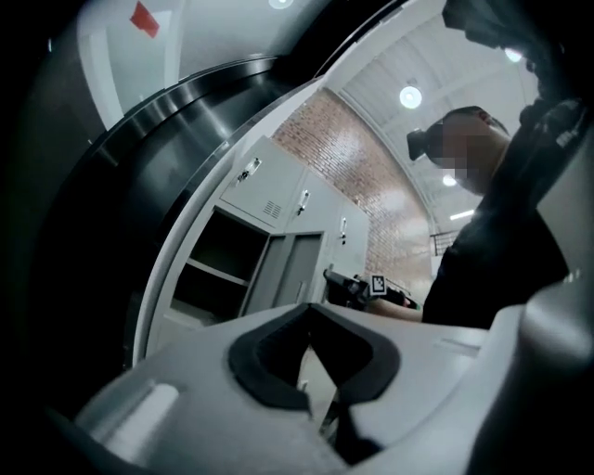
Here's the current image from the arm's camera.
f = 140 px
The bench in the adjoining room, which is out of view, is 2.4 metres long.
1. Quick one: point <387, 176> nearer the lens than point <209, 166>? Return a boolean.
False
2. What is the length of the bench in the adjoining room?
2.4 metres
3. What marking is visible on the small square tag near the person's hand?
The tag bears a black-and-white pattern.
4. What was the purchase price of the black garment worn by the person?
The photo cannot show this.
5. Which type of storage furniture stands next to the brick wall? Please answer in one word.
Lockers
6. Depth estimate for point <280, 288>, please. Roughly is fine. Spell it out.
Forty-one centimetres.
